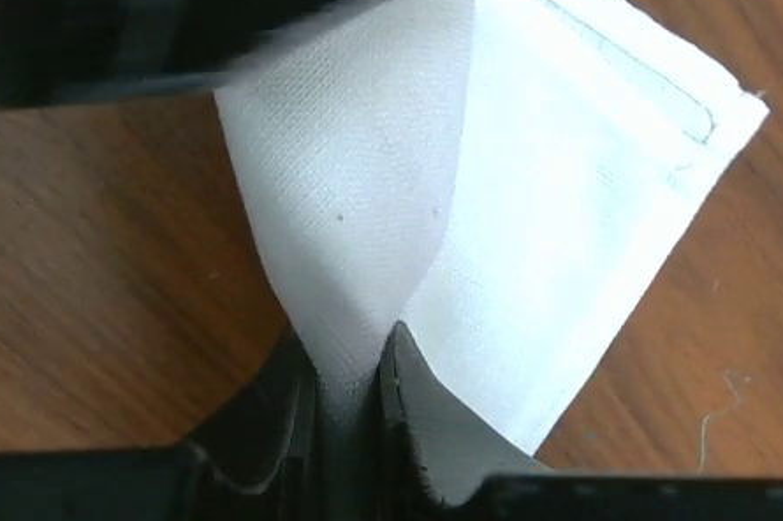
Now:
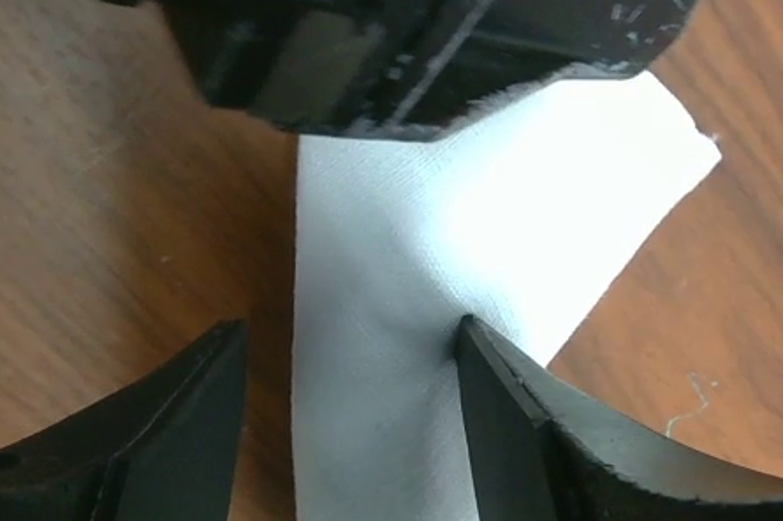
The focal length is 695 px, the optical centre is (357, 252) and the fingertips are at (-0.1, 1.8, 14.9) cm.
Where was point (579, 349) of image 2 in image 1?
[619, 352]
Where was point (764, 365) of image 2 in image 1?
out of view
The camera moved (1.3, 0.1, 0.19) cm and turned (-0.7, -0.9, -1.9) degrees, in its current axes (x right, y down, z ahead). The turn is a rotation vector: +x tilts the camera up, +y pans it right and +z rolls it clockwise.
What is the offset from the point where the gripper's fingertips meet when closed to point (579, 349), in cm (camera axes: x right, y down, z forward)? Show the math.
In image 1: (619, 352)
Lens distortion: small
Corrected for the turn = (619, 352) rotated by (0.7, 0.9, 1.9) degrees = (628, 353)
Shift in x = 628 − 579 = 49 px
Pixels from centre = 628 − 357 = 271 px
Depth = (focal length × move right − pixels from centre × move ahead) ÷ shift = (695 × 1.3 − 271 × 0.19) ÷ 49 = (903.5 − 51.49) ÷ 49 = 852.01 ÷ 49 = 17.4 cm
Right of the camera = (x − centre x) × depth ÷ focal length = (579 − 357) × 17.4 ÷ 695 = 5.6 cm
Down from the camera = (y − centre y) × depth ÷ focal length = (349 − 252) × 17.4 ÷ 695 = 2.4 cm
From the fingertips = (right, down, depth) − fingertips = (5.6, 2.4, 17.4) − (-0.1, 1.8, 14.9) = (5.7, 0.6, 2.5) cm
Is that point where the fingertips would close? no
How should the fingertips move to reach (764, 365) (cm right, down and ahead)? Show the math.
In image 1: out of view, so can't triangulate
Depth ≈ 18.8 cm
Right of the camera ≈ 11.2 cm
Down from the camera ≈ 3.1 cm
From the fingertips = (right, down, depth) − fingertips = (11.2, 3.1, 18.8) − (-0.1, 1.8, 14.9) = (11.3, 1.3, 3.9) cm
Is that point where the fingertips would close? no
